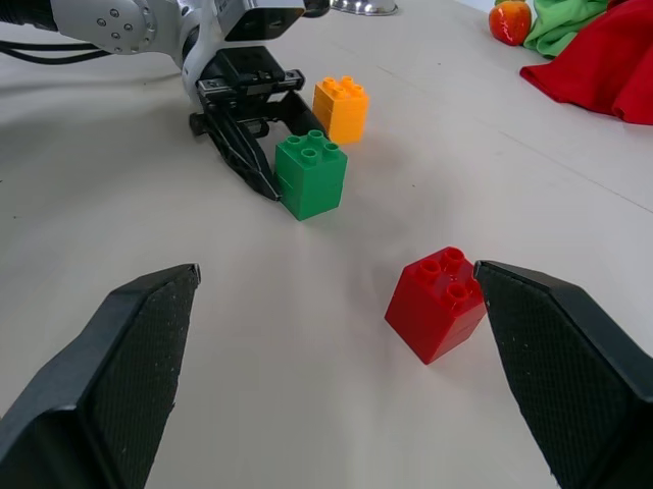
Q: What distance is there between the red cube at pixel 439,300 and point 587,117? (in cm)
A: Approx. 38.0cm.
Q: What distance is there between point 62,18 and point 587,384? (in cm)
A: Approx. 33.9cm.
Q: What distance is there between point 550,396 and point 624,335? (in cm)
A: Approx. 1.7cm.
